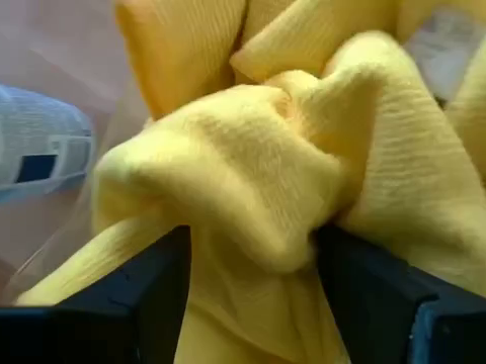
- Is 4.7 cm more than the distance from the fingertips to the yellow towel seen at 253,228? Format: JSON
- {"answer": true}
